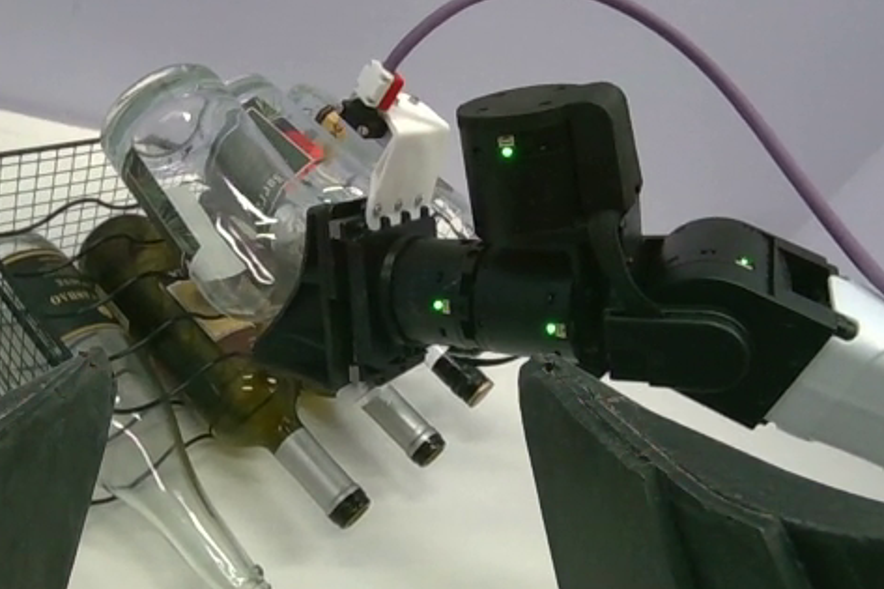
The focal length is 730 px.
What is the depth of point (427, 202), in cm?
38.7
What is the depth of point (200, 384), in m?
0.505
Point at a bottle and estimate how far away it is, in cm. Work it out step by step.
Position in the image: (243, 404)
Edges: (96, 231), (353, 522)
Size in pixels = sqrt((353 - 96)^2 + (522 - 231)^2) = 388 px
Physical size: about 28.8 cm
Depth = focal length * physical size / size in pixels = 730 * 28.8 / 388 = 54.2 cm
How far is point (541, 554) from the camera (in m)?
0.577
